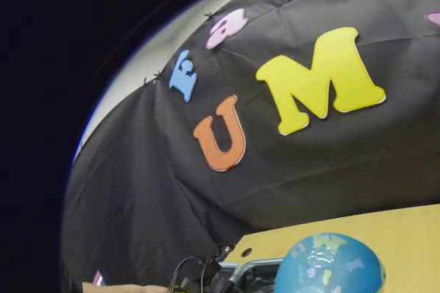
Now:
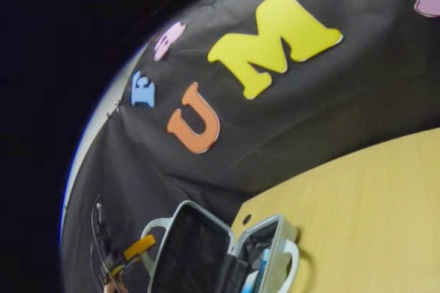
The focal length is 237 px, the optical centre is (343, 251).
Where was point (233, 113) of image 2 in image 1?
[262, 143]
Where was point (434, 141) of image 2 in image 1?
out of view
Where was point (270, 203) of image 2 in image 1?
[275, 243]
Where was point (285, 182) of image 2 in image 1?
[292, 228]
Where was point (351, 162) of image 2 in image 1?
[361, 222]
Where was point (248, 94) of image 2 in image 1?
[282, 129]
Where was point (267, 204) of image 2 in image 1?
[271, 242]
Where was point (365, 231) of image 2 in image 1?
hidden
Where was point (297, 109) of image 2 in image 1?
[326, 161]
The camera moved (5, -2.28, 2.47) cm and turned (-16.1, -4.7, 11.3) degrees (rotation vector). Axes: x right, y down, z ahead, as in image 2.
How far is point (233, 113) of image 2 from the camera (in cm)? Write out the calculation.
Same point in image 1: (262, 143)
Lens distortion: too large to triangulate
Estimated depth ≈ 54.9 cm
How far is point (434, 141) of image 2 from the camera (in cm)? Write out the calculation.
Same point in image 1: out of view, so can't triangulate
Estimated depth ≈ 51.1 cm
